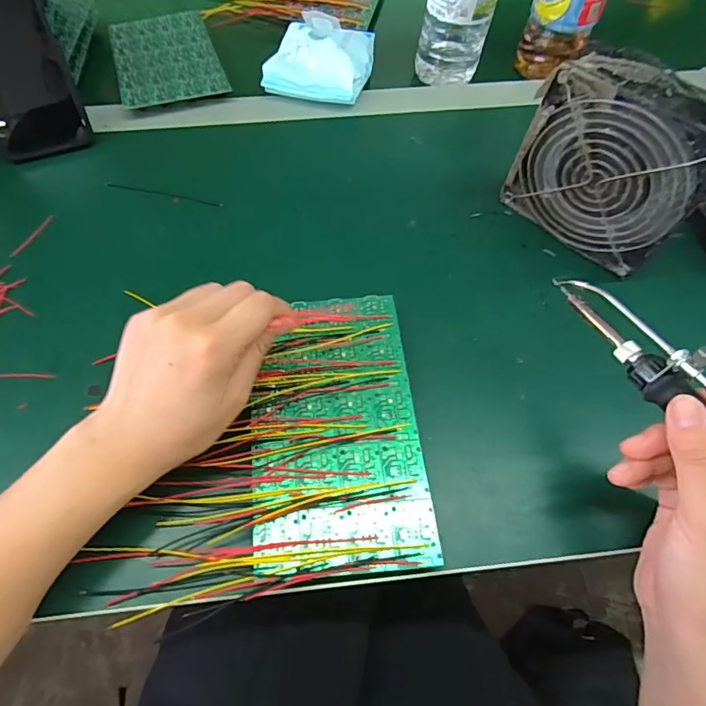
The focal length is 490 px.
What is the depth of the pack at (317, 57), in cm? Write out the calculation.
Opposite edges: (261, 66), (372, 66)
Physical span ≈ 10.9 cm
Apparent span = 372 - 261 = 111 px
Depth = focal length · physical span / apparent span = 490 · 10.9 / 111 = 48.1 cm
